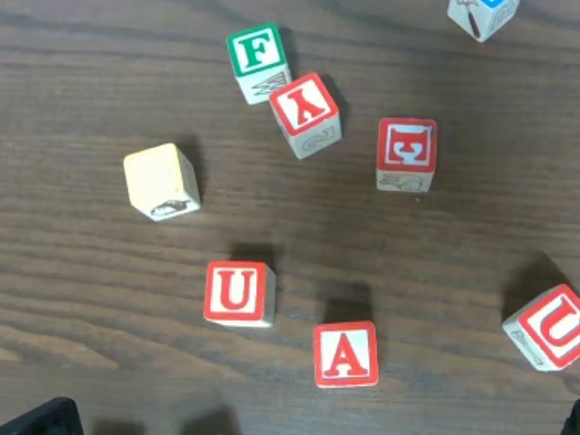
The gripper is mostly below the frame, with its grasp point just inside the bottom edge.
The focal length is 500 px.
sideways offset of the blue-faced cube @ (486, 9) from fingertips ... 95 millimetres to the right
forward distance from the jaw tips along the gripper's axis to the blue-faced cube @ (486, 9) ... 239 millimetres
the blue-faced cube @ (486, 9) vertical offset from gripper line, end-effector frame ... 74 millimetres up
